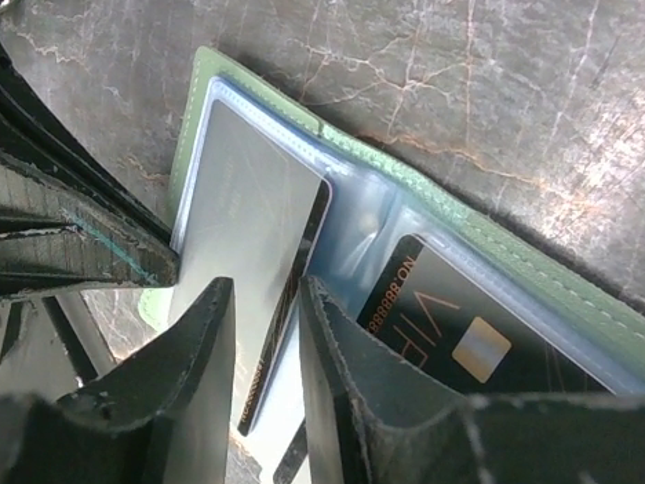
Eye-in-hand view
<question>Which of the spot at (53, 142) and the spot at (390, 306) is the camera farther from?</question>
<answer>The spot at (53, 142)</answer>
<question>Which of the spot at (17, 3) and the spot at (441, 64) is at the front, depth-wise?</question>
<answer>The spot at (441, 64)</answer>
<question>Along the viewing direction, how far away is the spot at (8, 164), in m?</question>
<answer>Approximately 0.157 m</answer>
